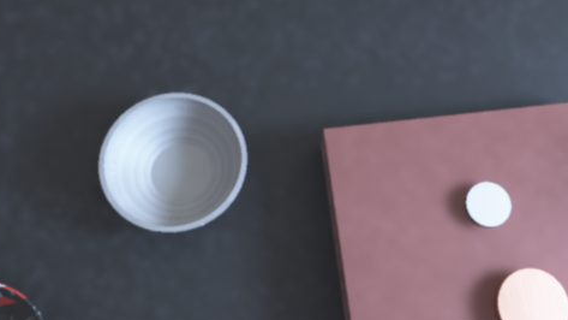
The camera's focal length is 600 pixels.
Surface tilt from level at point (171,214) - 40 deg
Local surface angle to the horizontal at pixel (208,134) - 38 deg
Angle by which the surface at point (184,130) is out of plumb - 55 deg
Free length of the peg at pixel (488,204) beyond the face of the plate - 8 mm
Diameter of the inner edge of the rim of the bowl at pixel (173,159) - 86 mm
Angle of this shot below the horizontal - 73 deg
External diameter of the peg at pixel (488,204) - 28 mm
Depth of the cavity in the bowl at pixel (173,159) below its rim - 27 mm
